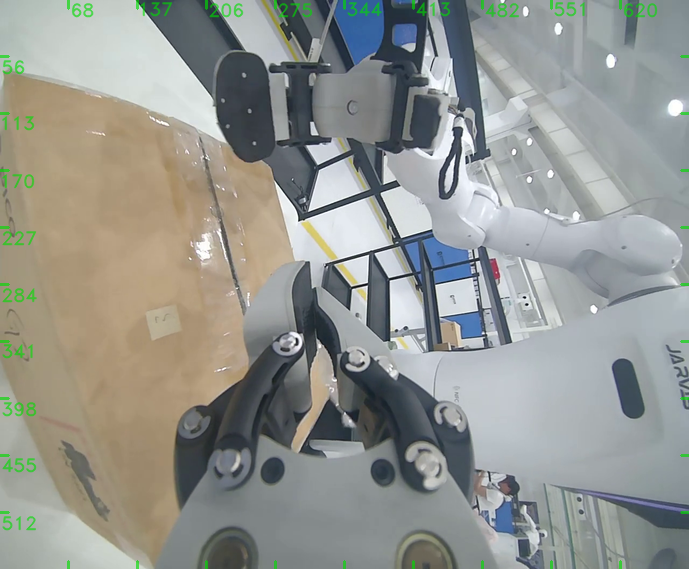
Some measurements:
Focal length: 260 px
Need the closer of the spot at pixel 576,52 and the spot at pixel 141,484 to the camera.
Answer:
It's the spot at pixel 141,484.
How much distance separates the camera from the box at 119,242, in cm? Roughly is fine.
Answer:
Approximately 14cm.
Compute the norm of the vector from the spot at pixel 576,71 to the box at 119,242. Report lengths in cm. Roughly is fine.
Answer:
Close to 566cm.
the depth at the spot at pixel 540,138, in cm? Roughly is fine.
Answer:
Estimated at 390cm.
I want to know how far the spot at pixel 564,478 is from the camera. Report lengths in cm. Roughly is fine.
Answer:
32cm.
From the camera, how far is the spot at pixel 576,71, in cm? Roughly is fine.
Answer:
About 322cm from the camera.
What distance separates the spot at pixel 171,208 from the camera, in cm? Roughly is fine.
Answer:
Approximately 18cm.
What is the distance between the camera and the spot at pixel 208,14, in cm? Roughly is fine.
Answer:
Estimated at 79cm.
